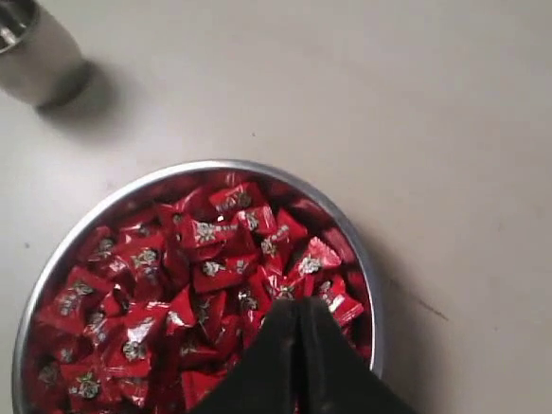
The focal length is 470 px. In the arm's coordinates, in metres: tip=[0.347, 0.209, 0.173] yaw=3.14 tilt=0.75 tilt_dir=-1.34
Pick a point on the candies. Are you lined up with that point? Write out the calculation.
Candies: pixel (180, 303)
Going straight down, the gripper lands at: (358, 365)
Gap right in the picture ≈ -0.100 m
Gap up in the picture ≈ 0.033 m
Picture right, in the arm's axes = (cos(yaw), sin(yaw)) = (cos(3.14), sin(3.14)) = (-1.000, 0.002)
Picture up, in the arm's axes = (-sin(yaw), cos(yaw)) = (-0.002, -1.000)
Move = gap right × picture right + gap up × picture up = -0.100 × (-1.000, 0.002) + 0.033 × (-0.002, -1.000) = (0.100, -0.033) m
Target = tip + move = (0.347, 0.209) + (0.100, -0.033) = (0.447, 0.176) m
Distance to move = √(0.100² + (-0.033)²) = 0.105 m
Lined up (within 0.02 m)? 0.105 ≥ 0.02, so no
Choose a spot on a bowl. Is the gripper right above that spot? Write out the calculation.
Bowl: pixel (58, 256)
Going straight down, the gripper lands at: (358, 365)
Gap right in the picture ≈ -0.195 m
Gap up in the picture ≈ 0.069 m
Picture right, in the arm's axes = (cos(yaw), sin(yaw)) = (cos(3.14), sin(3.14)) = (-1.000, 0.002)
Picture up, in the arm's axes = (-sin(yaw), cos(yaw)) = (-0.002, -1.000)
Move = gap right × picture right + gap up × picture up = -0.195 × (-1.000, 0.002) + 0.069 × (-0.002, -1.000) = (0.195, -0.069) m
Target = tip + move = (0.347, 0.209) + (0.195, -0.069) = (0.542, 0.140) m
Distance to move = √(0.195² + (-0.069)²) = 0.207 m
Lined up (within 0.02 m)? 0.207 ≥ 0.02, so no
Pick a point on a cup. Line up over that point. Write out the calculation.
Cup: pixel (33, 53)
Going straight down, the gripper lands at: (358, 365)
Gap right in the picture ≈ -0.239 m
Gap up in the picture ≈ 0.229 m
Picture right, in the arm's axes = (cos(yaw), sin(yaw)) = (cos(3.14), sin(3.14)) = (-1.000, 0.002)
Picture up, in the arm's axes = (-sin(yaw), cos(yaw)) = (-0.002, -1.000)
Move = gap right × picture right + gap up × picture up = -0.239 × (-1.000, 0.002) + 0.229 × (-0.002, -1.000) = (0.239, -0.229) m
Target = tip + move = (0.347, 0.209) + (0.239, -0.229) = (0.586, -0.020) m
Distance to move = √(0.239² + (-0.229)²) = 0.331 m
Lined up before the move (within 0.02 m)? 0.331 ≥ 0.02, so no
